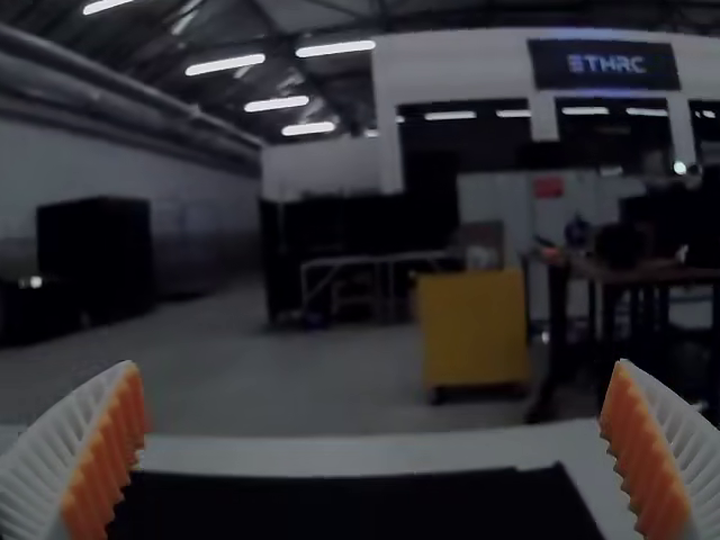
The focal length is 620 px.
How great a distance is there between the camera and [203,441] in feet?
4.118

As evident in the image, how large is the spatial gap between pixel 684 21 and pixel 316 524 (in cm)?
669.4

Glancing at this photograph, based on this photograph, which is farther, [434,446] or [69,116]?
[69,116]

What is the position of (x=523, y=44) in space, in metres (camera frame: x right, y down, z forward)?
(1.660, -2.562, 6.005)

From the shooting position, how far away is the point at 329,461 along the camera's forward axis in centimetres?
113.3

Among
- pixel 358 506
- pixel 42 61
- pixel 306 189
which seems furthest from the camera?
pixel 306 189

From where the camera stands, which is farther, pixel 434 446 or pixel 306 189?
pixel 306 189

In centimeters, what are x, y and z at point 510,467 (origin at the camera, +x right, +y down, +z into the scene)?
(24.0, 31.1, 98.7)

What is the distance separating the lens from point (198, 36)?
693.2 centimetres

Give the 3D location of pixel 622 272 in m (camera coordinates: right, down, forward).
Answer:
(1.364, -0.058, 3.084)

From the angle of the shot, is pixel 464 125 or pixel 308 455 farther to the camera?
pixel 464 125

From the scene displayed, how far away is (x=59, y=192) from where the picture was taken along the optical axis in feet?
20.830

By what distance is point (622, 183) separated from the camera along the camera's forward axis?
504.7cm

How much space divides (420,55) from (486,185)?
184.5 centimetres

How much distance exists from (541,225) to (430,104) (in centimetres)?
198.0

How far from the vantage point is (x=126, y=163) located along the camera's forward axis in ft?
23.706

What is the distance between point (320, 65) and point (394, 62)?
1.911 m

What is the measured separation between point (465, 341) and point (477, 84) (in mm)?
3189

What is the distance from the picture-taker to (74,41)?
6.085 meters

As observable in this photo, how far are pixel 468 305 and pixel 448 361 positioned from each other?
1.403 ft

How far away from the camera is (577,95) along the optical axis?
5.854 m

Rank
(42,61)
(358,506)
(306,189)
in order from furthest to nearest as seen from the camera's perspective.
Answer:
(306,189) > (42,61) > (358,506)

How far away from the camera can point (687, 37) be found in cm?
533.9
